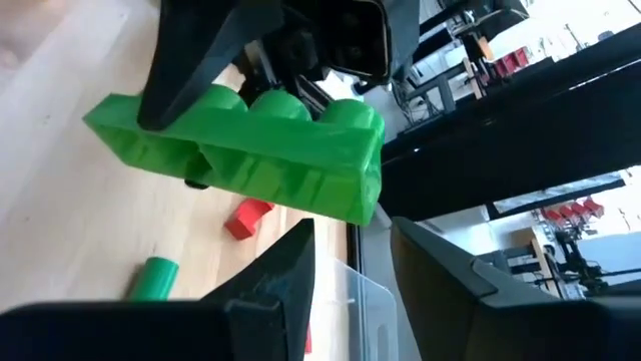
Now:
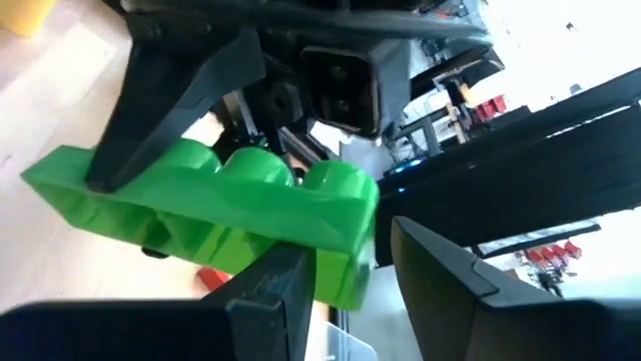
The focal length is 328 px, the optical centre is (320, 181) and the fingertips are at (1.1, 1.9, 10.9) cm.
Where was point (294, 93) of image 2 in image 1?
[310, 41]
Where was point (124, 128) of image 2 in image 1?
[165, 75]
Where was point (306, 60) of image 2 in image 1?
[321, 7]
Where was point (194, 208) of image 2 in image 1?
[230, 140]
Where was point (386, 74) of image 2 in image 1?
[395, 18]
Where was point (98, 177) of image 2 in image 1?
[149, 117]
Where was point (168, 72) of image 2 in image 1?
[196, 23]
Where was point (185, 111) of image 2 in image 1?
[216, 58]
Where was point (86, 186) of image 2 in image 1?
[138, 125]
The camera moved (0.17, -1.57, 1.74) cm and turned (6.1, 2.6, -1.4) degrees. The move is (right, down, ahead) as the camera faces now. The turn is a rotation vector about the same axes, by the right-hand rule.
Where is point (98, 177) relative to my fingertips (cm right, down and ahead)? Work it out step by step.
Match in image 1: (149, 117)
Lens distortion: small
Corrected for the turn = (149, 117) rotated by (-6.1, -2.6, 1.4) degrees = (134, 147)
Parallax in x = 134 - 98 = 36 px
Pixels from centre = 134 - 320 = -186 px
Depth = (focal length · move right - pixels from centre · move ahead) / parallax = (328 · 0.17 - (-186) · 1.74) / 36 = (55.76 - (-323.64)) / 36 = 379.4 / 36 = 10.5 cm
Right of the camera = (x - centre x) · depth / focal length = (98 - 320) · 10.5 / 328 = -7.1 cm
Down from the camera = (y - centre y) · depth / focal length = (177 - 181) · 10.5 / 328 = -0.1 cm
Offset = (right, down, depth) - fingertips = (-7.1, -0.1, 10.5) - (1.1, 1.9, 10.9) = (-8.2, -2.0, -0.4) cm
Between the fingers? no
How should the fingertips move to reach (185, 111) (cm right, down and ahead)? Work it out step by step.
Match in image 1: (216, 58)
Lens distortion: small
Corrected for the turn = (216, 58) rotated by (-6.1, -2.6, 1.4) degrees = (206, 92)
Parallax in x = 206 - 185 = 21 px
Pixels from centre = 206 - 320 = -114 px
Depth = (focal length · move right - pixels from centre · move ahead) / parallax = (328 · 0.17 - (-114) · 1.74) / 21 = (55.76 - (-198.36)) / 21 = 254.12 / 21 = 12.1 cm
Right of the camera = (x - centre x) · depth / focal length = (185 - 320) · 12.1 / 328 = -5.0 cm
Down from the camera = (y - centre y) · depth / focal length = (111 - 181) · 12.1 / 328 = -2.6 cm
Offset = (right, down, depth) - fingertips = (-5.0, -2.6, 12.1) - (1.1, 1.9, 10.9) = (-6.1, -4.5, 1.2) cm
Between the fingers? no
